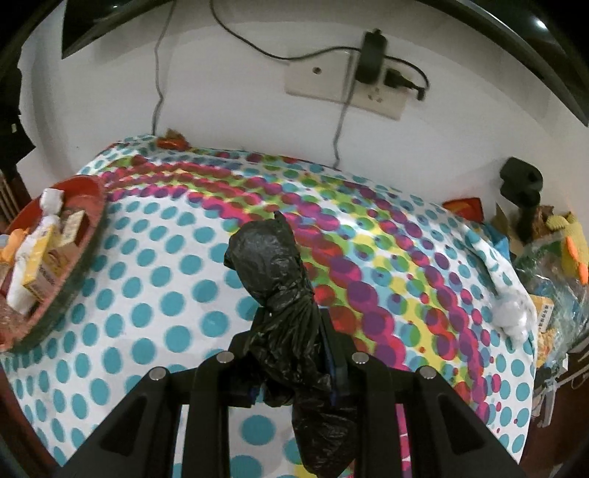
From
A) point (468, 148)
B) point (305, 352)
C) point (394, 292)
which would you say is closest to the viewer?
point (305, 352)

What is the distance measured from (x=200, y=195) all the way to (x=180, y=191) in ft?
0.11

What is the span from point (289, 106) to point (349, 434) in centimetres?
37.9

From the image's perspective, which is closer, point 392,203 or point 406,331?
point 406,331

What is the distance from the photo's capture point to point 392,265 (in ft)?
0.77

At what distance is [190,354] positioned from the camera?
15.5 centimetres

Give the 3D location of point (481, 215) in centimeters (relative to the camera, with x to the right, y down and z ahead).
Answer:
(35.6, -7.2, 30.5)

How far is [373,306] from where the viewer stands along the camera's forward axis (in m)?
0.20

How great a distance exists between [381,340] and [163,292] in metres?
0.20

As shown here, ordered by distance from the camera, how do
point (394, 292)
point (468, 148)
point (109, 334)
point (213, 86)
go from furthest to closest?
point (213, 86)
point (468, 148)
point (394, 292)
point (109, 334)

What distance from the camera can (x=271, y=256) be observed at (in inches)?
4.40

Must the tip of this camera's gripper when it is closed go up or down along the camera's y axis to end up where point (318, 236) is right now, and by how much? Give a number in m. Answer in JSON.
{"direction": "up", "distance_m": 0.056}

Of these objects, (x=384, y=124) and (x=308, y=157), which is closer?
(x=384, y=124)

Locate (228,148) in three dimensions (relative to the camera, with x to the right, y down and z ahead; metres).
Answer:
(-0.115, -0.196, 0.376)

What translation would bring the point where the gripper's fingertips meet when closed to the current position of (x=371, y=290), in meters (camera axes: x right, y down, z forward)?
(0.079, -0.001, 0.082)

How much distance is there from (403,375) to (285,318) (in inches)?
2.21

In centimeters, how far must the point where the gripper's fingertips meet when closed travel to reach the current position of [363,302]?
10.0

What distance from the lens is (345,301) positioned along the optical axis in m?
0.20

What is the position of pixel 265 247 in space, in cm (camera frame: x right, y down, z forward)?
(-1.2, -0.3, 11.3)

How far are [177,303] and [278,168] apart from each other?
249 mm

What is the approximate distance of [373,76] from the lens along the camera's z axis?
19.3 centimetres

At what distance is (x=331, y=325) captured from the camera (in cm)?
9.7

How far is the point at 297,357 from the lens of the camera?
87mm

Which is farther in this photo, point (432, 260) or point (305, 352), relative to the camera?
point (432, 260)

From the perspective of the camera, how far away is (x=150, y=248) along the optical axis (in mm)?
217

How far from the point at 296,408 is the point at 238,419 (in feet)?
0.25

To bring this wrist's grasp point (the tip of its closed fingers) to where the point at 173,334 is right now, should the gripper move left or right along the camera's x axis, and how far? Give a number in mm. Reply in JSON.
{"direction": "left", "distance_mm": 99}
